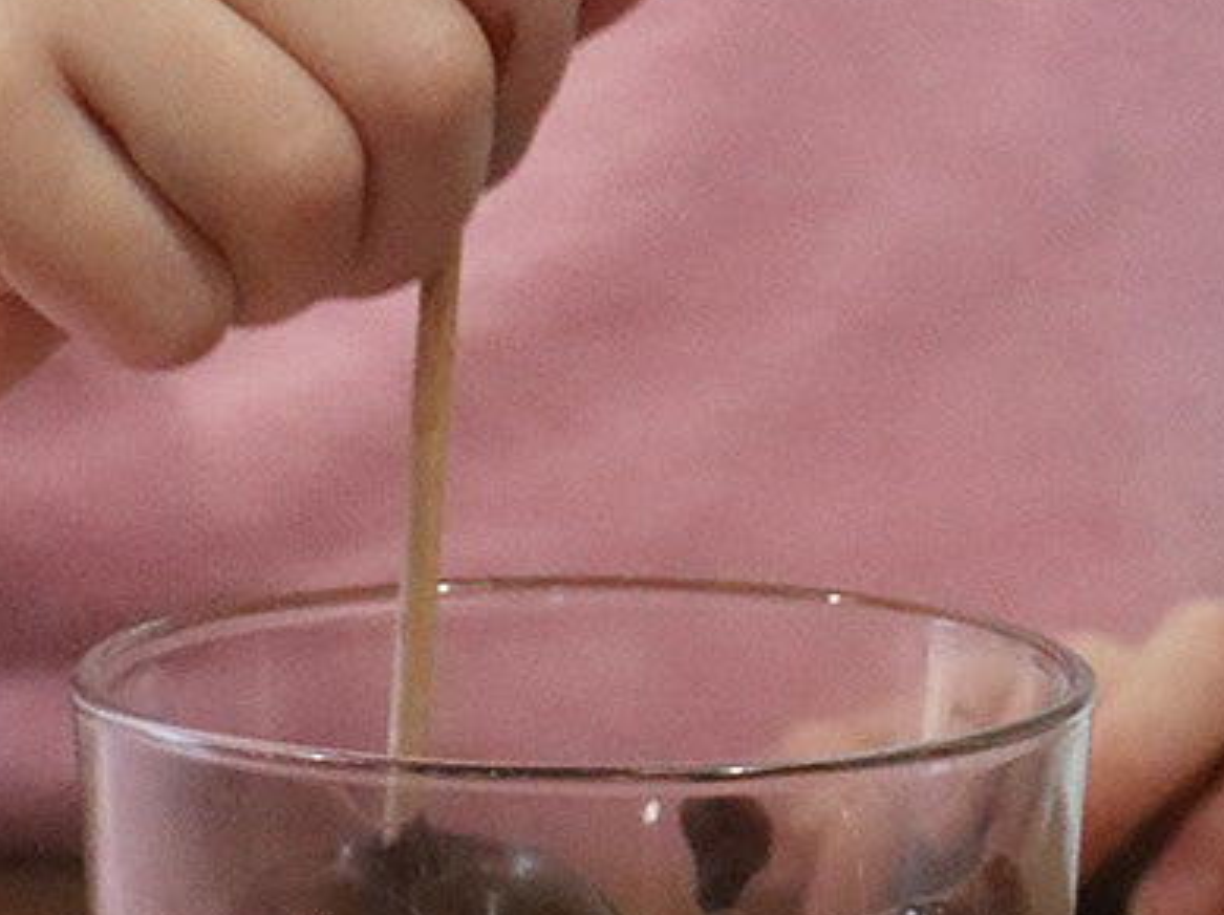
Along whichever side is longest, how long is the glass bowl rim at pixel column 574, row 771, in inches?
3.5 inches
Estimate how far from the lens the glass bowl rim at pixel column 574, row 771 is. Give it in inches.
19.5 inches
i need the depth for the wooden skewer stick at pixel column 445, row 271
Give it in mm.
547 millimetres
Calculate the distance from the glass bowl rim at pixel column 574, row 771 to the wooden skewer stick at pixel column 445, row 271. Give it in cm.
6.9 centimetres
